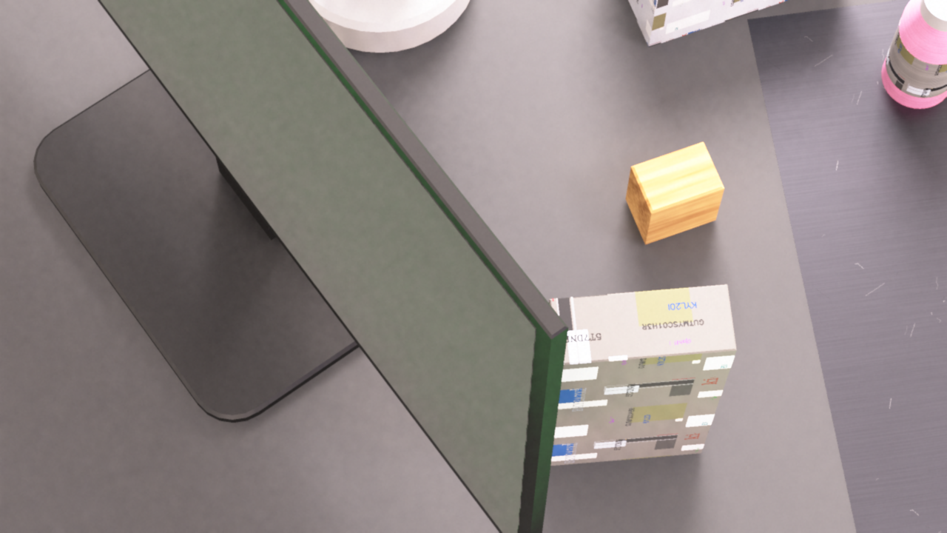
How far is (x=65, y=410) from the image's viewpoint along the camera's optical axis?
1283 mm

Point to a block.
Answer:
[674, 192]

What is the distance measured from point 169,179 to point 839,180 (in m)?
0.40

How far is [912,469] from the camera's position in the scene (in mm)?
1272

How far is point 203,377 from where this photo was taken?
1.28 meters

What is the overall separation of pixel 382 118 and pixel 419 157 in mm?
22

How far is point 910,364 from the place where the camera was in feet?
4.25

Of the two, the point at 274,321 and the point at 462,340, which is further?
the point at 274,321

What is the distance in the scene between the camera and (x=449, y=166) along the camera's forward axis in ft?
4.40

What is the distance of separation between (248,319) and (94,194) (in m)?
0.12

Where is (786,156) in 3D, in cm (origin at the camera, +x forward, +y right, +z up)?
(134.3, 18.9, 6.6)

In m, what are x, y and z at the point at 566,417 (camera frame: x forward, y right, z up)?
(1.187, 0.050, -0.080)

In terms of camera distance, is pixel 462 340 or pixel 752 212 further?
pixel 752 212

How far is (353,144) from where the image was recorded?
3.028 feet

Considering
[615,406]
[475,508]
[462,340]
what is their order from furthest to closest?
[475,508] > [615,406] > [462,340]

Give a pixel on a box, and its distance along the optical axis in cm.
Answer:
(641, 373), 113.0 cm

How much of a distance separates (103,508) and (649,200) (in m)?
0.36

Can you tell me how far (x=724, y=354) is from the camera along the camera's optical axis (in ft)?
3.65

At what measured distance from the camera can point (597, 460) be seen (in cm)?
126.9
